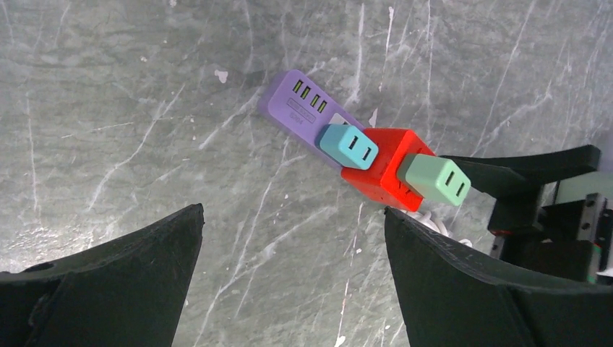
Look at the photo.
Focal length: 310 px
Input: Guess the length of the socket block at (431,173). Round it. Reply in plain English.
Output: About 2 in, I think.
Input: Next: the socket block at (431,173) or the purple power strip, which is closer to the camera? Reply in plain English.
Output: The socket block, I think.
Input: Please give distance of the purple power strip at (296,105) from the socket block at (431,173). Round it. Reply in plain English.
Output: 5 in or so.
